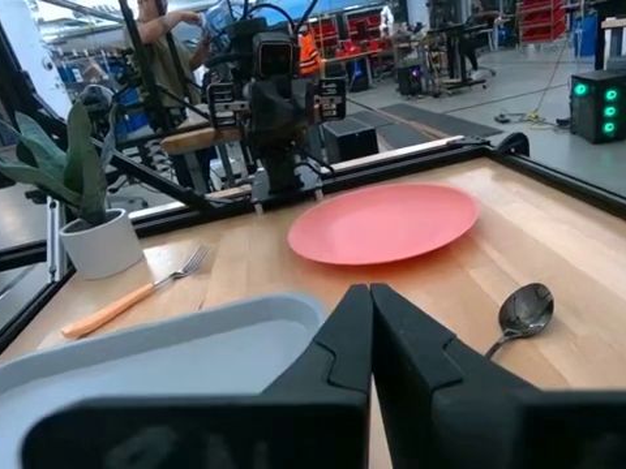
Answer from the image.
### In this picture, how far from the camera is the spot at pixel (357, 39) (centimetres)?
487.2 cm

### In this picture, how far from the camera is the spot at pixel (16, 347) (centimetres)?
50.0 cm

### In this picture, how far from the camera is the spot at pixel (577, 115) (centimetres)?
317.1 cm

